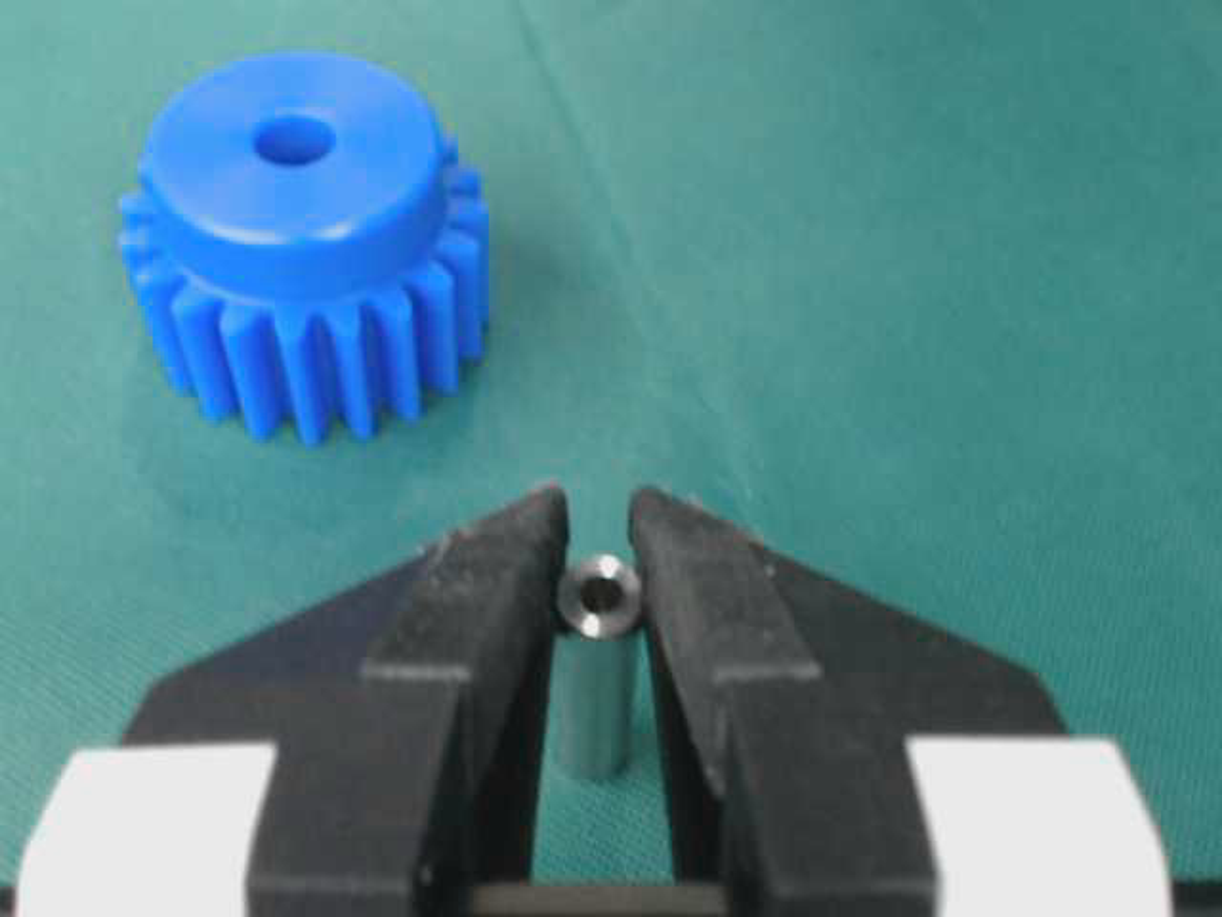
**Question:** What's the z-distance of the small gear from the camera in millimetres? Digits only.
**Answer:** 199

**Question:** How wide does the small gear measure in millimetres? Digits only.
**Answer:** 63

